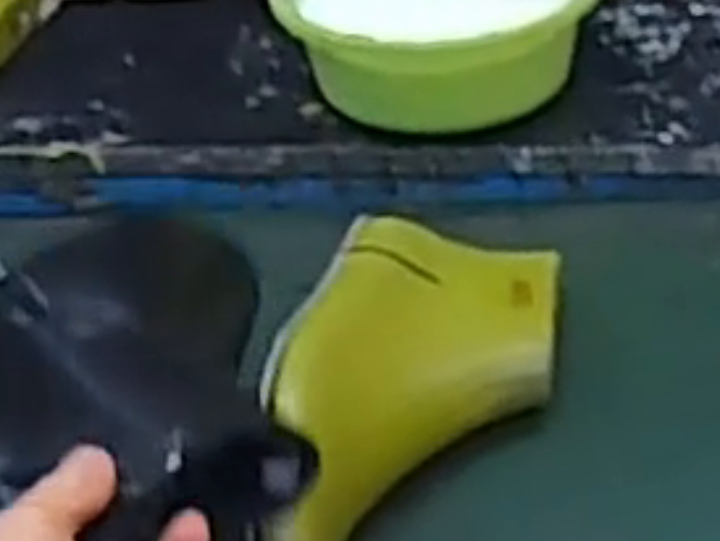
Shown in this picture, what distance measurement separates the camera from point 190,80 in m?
1.05

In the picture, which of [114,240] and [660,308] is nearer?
[114,240]

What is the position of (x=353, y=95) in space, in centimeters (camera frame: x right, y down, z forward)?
(-0.4, -10.1, 97.7)

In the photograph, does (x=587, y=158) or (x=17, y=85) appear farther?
(x=17, y=85)

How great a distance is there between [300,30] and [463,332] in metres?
0.26

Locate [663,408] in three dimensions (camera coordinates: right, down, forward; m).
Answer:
(0.148, 0.068, 0.819)

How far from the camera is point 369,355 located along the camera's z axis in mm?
752

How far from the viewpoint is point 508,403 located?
0.79 metres

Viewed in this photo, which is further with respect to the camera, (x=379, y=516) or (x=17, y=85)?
(x=17, y=85)

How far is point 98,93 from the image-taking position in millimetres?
1054

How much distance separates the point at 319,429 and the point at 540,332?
0.479 feet

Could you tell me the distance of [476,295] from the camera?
32.58 inches

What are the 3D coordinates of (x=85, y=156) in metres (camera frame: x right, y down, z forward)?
(-0.159, -0.067, 1.000)

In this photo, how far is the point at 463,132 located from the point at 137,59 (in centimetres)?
24.4

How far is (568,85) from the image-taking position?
1.01 m

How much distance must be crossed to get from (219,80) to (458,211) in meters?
0.19

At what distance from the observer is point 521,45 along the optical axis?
3.057 ft

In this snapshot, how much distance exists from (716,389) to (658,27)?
1.064 feet

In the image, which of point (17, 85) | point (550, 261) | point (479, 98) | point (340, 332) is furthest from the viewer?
point (17, 85)

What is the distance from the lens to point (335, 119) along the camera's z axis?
1.01 meters

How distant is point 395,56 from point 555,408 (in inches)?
8.81

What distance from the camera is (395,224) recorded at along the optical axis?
0.86 m

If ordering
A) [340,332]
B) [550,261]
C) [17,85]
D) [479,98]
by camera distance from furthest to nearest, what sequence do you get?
[17,85], [479,98], [550,261], [340,332]
